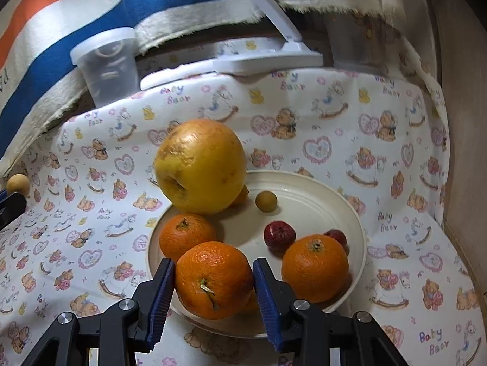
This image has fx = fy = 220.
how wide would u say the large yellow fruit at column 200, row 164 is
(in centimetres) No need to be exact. 9 centimetres
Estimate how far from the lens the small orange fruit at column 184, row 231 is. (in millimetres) 176 millimetres
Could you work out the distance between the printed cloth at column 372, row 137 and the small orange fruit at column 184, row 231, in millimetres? 233 millimetres
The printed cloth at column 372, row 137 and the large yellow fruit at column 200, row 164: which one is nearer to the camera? the large yellow fruit
